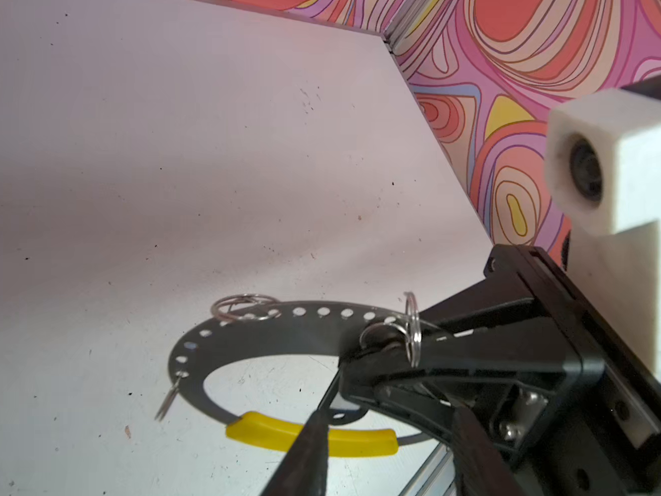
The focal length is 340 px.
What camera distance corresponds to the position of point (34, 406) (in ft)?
1.026

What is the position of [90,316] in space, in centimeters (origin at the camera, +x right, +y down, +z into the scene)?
(-20.9, 5.7, 34.8)

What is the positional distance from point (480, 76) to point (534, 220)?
1.062 feet

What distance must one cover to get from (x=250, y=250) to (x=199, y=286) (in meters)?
0.069

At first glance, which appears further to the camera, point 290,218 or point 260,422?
point 290,218

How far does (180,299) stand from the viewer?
1.262 feet

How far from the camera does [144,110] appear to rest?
44.6 centimetres

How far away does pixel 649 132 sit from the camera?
0.067 meters

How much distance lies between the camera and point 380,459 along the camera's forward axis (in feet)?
1.354

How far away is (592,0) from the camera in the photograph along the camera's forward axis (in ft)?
1.639

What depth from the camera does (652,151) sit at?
0.223 feet

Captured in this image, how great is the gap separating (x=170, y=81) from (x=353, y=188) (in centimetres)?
28.0

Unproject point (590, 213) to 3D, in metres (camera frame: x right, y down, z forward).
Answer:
(0.075, -0.009, 0.085)

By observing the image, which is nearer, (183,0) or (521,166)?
(183,0)

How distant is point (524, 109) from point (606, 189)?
69.8 cm

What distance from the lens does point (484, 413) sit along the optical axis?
0.419ft

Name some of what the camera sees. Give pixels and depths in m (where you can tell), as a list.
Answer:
- yellow sleeve [361,443]
- table [88,151]: 0.401 m
- keyring [271,325]

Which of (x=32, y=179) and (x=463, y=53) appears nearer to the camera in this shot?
(x=32, y=179)
